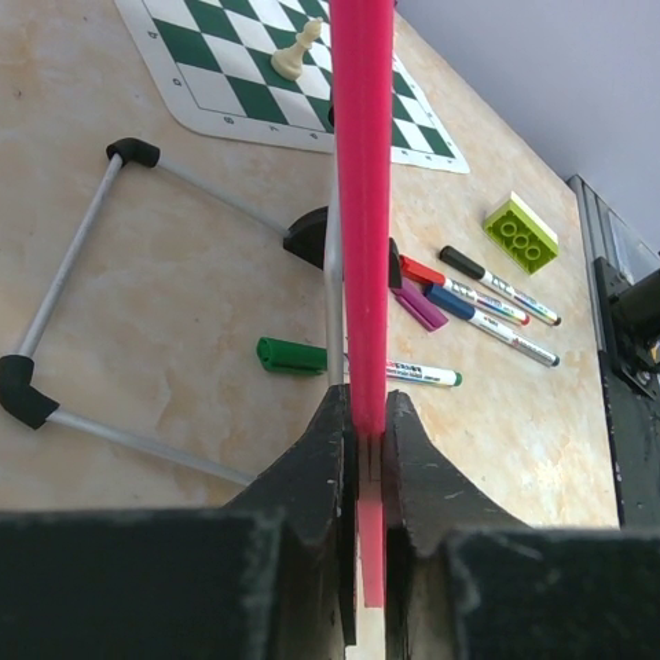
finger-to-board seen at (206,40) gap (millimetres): 343
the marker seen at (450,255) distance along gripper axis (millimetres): 250
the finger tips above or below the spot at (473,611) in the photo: above
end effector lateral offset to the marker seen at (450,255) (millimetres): 61 right
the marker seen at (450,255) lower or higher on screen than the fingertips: higher
